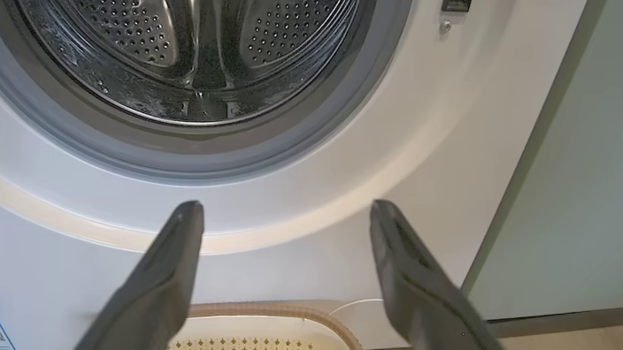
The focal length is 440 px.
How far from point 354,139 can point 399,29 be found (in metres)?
0.105

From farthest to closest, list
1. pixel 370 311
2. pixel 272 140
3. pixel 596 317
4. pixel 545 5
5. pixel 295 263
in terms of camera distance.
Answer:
pixel 596 317, pixel 370 311, pixel 295 263, pixel 272 140, pixel 545 5

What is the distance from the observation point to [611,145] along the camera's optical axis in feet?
1.383

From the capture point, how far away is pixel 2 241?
387 mm

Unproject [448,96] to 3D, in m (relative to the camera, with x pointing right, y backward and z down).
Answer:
(0.116, -0.370, -0.066)

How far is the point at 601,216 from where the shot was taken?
48.8 centimetres

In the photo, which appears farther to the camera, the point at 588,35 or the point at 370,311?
the point at 370,311

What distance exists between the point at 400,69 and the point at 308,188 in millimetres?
141

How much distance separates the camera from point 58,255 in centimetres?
40.8

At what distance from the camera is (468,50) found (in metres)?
0.348

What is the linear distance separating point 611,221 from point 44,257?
1.968ft

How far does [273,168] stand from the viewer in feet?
1.323

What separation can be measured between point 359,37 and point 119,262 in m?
0.312

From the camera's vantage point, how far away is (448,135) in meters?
0.381

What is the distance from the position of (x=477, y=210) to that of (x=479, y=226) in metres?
0.026

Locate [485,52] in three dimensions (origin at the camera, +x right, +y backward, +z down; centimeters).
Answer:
(13.7, -34.2, -9.6)

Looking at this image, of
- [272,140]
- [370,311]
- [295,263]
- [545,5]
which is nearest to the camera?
[545,5]

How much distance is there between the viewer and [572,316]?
27.05 inches

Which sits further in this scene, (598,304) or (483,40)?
(598,304)

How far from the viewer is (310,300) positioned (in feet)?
1.658

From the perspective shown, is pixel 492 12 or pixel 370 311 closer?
pixel 492 12

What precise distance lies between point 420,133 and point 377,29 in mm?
107

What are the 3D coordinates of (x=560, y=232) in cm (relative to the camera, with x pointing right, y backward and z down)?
(27.6, -49.4, 6.4)
